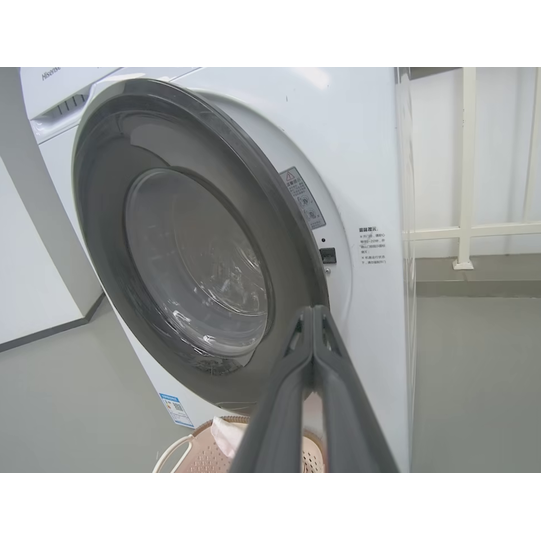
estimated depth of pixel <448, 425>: 21.7in
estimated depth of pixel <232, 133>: 10.3in
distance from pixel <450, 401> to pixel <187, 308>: 25.7in
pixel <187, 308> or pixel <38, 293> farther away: pixel <38, 293>
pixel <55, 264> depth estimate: 66.3in
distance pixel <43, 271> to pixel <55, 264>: 3.3in
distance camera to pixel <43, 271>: 66.5in
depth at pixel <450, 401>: 23.9in
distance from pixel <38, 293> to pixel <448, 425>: 84.4in
